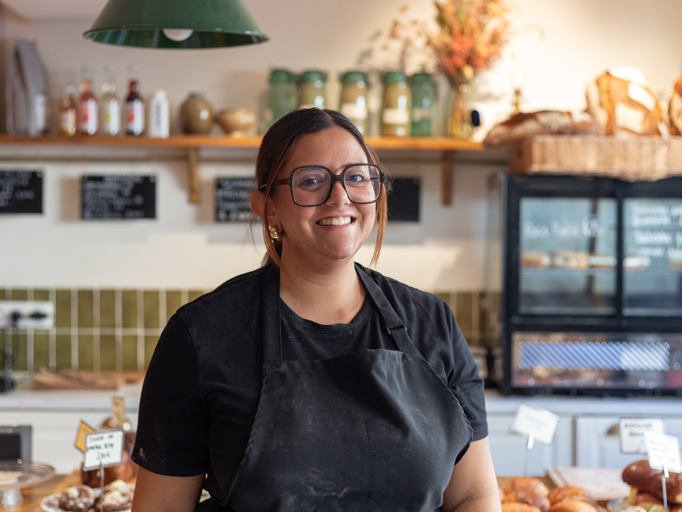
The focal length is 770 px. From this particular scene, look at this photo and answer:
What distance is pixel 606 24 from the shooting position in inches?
151

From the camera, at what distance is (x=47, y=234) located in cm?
381

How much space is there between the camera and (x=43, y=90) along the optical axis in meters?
3.66

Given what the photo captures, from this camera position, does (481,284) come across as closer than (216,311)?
No

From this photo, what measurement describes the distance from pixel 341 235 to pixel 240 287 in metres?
0.21

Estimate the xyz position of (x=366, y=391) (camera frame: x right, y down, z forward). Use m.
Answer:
(0.04, 0.21, 1.22)

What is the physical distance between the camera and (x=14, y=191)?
3.76 metres

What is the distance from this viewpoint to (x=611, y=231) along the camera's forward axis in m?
3.49

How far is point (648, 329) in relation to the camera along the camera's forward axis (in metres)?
3.41

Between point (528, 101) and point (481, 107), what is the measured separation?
0.23 m

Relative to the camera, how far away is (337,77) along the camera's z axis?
149 inches

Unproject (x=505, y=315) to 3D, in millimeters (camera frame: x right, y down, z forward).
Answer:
(721, 259, 3392)

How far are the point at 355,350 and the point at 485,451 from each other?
1.01 ft

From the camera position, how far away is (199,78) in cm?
377

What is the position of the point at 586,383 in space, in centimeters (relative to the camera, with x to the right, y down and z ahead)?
(108, 56, 341)

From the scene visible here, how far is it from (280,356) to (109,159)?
285 cm

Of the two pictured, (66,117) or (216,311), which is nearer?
(216,311)

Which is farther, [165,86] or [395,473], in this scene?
[165,86]

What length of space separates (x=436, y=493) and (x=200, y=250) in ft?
9.04

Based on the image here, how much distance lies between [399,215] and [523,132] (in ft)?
2.58

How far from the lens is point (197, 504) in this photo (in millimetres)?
1269
